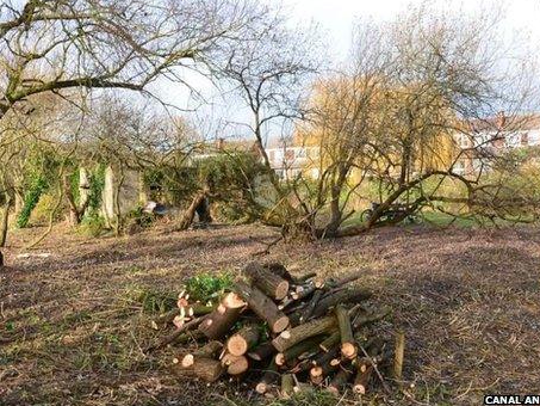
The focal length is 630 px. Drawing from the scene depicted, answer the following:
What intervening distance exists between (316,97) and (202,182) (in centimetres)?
475

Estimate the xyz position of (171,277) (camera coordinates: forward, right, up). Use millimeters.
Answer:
(8732, -1386, -1043)

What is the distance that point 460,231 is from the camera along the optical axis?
16042 mm

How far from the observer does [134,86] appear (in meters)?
10.3

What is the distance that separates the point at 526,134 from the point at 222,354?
1429 centimetres

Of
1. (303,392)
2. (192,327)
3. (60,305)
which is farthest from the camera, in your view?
(60,305)

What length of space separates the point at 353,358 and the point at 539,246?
993cm

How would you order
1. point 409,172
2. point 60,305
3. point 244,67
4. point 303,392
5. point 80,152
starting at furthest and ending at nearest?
1. point 80,152
2. point 409,172
3. point 244,67
4. point 60,305
5. point 303,392

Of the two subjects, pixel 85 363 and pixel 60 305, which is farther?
pixel 60 305

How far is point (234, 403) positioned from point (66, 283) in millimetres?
4313

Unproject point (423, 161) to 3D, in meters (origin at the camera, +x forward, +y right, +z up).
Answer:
(14.59, 3.56, 0.95)

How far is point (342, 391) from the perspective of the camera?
4.63 meters

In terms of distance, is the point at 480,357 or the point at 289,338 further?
the point at 480,357

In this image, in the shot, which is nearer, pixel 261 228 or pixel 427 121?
pixel 427 121

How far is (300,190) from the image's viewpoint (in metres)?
14.9

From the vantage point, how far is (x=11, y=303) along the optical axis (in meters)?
6.64

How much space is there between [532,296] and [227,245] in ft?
25.4

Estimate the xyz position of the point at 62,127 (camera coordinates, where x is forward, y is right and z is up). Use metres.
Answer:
(18.86, -6.30, 2.30)

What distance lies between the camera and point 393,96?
45.0 ft

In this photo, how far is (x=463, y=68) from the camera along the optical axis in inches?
550

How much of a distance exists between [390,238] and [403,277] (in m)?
6.21

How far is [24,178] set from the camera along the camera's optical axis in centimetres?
2118

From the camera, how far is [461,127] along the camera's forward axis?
14.2 meters
